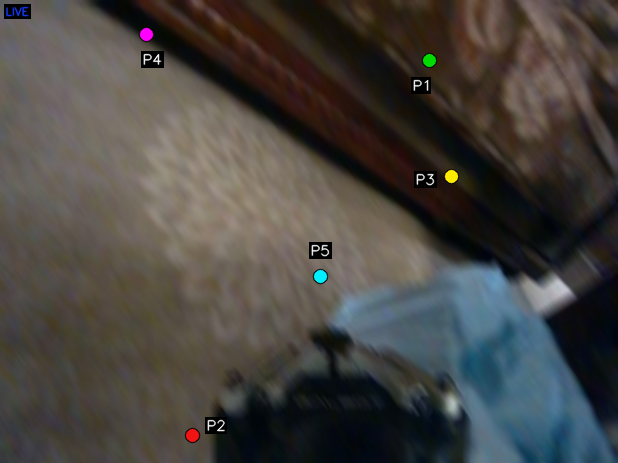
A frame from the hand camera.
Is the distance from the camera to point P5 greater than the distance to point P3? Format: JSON {"estimate": false}
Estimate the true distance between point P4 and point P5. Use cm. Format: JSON {"estimate_cm": 47.5}
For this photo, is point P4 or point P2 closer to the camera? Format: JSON {"estimate": "point P2"}
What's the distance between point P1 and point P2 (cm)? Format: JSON {"estimate_cm": 53.7}
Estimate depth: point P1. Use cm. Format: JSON {"estimate_cm": 52.7}
